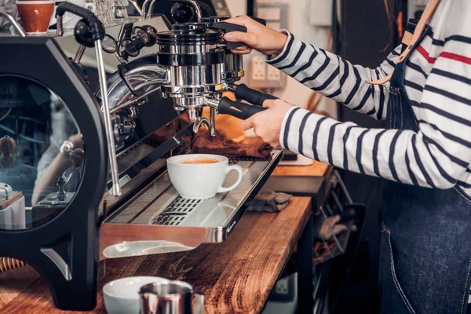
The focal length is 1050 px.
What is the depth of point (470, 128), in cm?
167.4
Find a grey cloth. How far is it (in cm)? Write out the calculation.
Position in the image: (270, 202)
Endpoints: (249, 207), (290, 198)
Size in pixels = sqrt((290 - 249)^2 + (207 - 198)^2) = 42 px
Physical size: about 9.5 cm
Distance = focal length * physical size / size in pixels = 1050 * 9.5 / 42 = 237.5 cm
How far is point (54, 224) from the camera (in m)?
1.73
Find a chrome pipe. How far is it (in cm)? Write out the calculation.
Position in the image: (107, 121)
Endpoints: (98, 39), (117, 195)
Size in pixels = sqrt((117 - 98)^2 + (195 - 39)^2) = 157 px
Physical size: about 25.1 cm
Distance = focal length * physical size / size in pixels = 1050 * 25.1 / 157 = 167.9 cm
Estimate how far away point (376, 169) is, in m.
1.75
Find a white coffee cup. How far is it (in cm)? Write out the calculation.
Position in the image: (201, 176)
Endpoints: (169, 174), (242, 177)
Size in pixels = sqrt((242 - 169)^2 + (177 - 174)^2) = 73 px
Physical size: about 13.3 cm
Distance = focal length * physical size / size in pixels = 1050 * 13.3 / 73 = 191.3 cm
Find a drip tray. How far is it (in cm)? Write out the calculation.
Position in the image: (185, 212)
Endpoints: (100, 237), (279, 160)
Size in pixels = sqrt((279 - 100)^2 + (237 - 160)^2) = 195 px
Physical size: about 34.1 cm
Distance = focal length * physical size / size in pixels = 1050 * 34.1 / 195 = 183.6 cm
